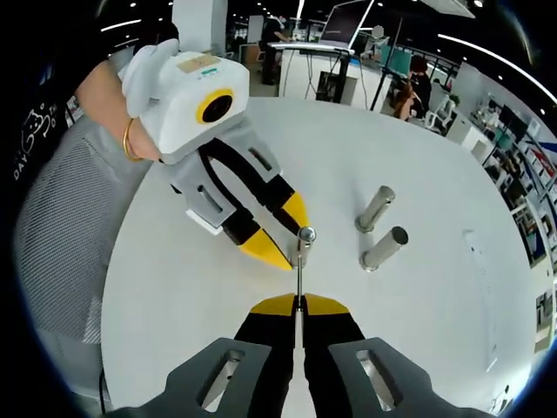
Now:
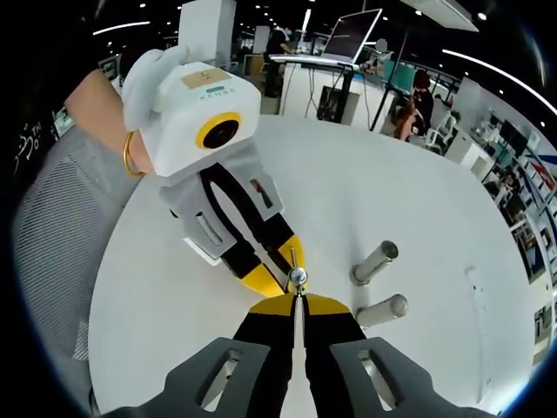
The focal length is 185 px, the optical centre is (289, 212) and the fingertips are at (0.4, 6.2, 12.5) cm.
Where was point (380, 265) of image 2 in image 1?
[380, 208]
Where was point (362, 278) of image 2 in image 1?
[366, 225]
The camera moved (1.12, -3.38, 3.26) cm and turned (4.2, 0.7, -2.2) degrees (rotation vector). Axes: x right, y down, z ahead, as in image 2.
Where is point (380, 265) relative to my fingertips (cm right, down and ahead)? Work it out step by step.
Match in image 1: (380, 208)
Lens distortion: too large to triangulate
Depth ≈ 14.7 cm
Right of the camera ≈ 8.1 cm
Down from the camera ≈ 4.7 cm
Offset = (right, down, depth) - fingertips = (8.1, 4.7, 14.7) - (0.4, 6.2, 12.5) = (7.7, -1.5, 2.2) cm
Would closing now pinch that exact spot? no
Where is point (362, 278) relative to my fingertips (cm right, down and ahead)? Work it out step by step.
Match in image 1: (366, 225)
Lens distortion: too large to triangulate
Depth ≈ 17.3 cm
Right of the camera ≈ 7.5 cm
Down from the camera ≈ 6.8 cm
Offset = (right, down, depth) - fingertips = (7.5, 6.8, 17.3) - (0.4, 6.2, 12.5) = (7.1, 0.6, 4.8) cm
Would closing now pinch that exact spot? no
